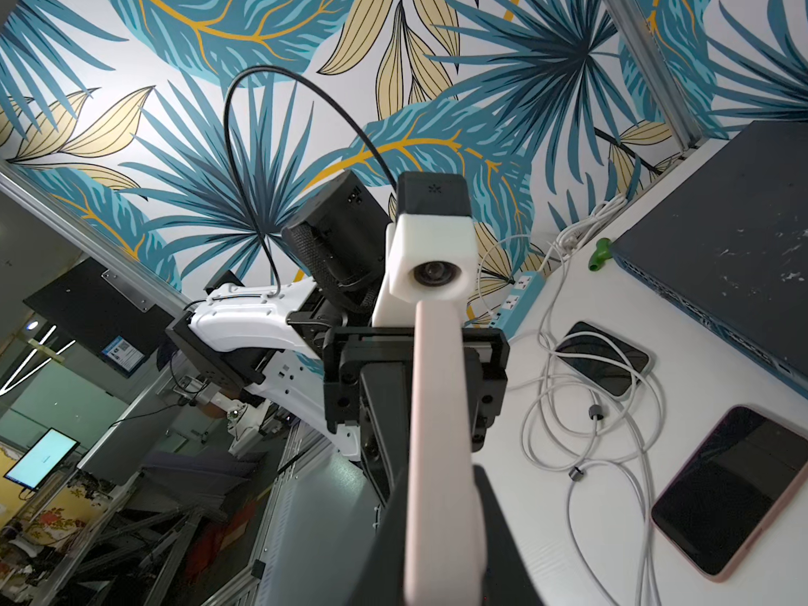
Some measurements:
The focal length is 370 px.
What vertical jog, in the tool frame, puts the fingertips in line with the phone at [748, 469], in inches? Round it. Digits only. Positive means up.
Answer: -9
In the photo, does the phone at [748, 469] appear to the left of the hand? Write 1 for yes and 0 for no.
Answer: 0
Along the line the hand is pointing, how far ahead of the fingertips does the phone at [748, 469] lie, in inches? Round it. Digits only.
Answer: 7
